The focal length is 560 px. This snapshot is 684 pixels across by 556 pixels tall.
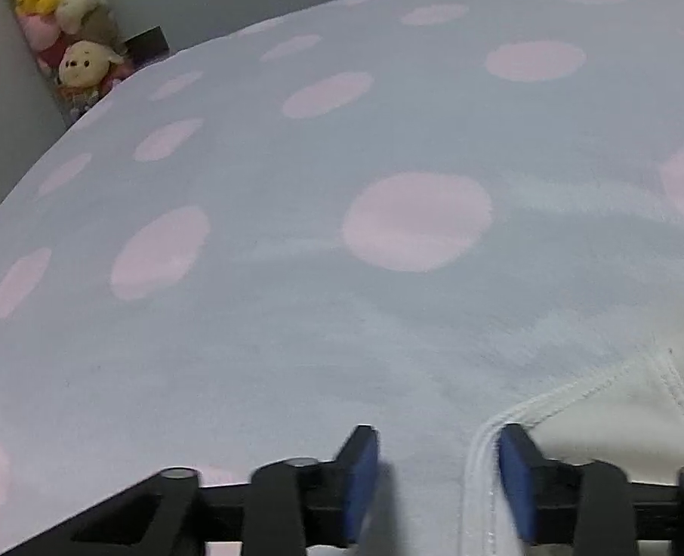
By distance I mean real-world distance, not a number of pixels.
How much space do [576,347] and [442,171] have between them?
0.135 meters

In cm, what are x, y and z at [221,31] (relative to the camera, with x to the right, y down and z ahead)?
(-37.6, -71.7, 150.6)

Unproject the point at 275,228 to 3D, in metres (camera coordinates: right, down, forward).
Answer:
(-0.035, -0.026, 0.290)

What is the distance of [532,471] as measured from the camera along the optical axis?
0.100 m

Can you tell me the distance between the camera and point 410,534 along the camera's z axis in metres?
0.146

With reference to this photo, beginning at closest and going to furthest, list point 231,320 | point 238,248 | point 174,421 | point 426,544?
point 426,544, point 174,421, point 231,320, point 238,248

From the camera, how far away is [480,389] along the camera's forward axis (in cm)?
17.6

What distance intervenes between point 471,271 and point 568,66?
20.3cm

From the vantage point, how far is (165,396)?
0.227 m

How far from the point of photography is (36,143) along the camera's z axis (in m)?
1.500

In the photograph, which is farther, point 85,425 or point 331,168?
point 331,168

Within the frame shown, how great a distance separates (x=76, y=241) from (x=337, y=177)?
20.6 cm

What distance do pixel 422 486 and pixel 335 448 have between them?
0.036 m

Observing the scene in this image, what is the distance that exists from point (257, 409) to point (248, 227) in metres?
0.124

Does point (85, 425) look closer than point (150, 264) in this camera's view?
Yes

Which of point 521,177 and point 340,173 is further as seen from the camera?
point 340,173

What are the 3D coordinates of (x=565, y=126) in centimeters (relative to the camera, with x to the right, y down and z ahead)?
(11.8, -8.4, 27.7)

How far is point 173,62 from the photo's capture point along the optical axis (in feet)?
2.286

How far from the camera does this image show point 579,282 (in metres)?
0.196

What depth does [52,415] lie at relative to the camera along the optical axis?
0.245 m

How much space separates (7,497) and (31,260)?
22.2 cm

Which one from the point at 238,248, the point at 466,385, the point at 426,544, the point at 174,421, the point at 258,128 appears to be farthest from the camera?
the point at 258,128

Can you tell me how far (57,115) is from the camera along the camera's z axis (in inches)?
62.56
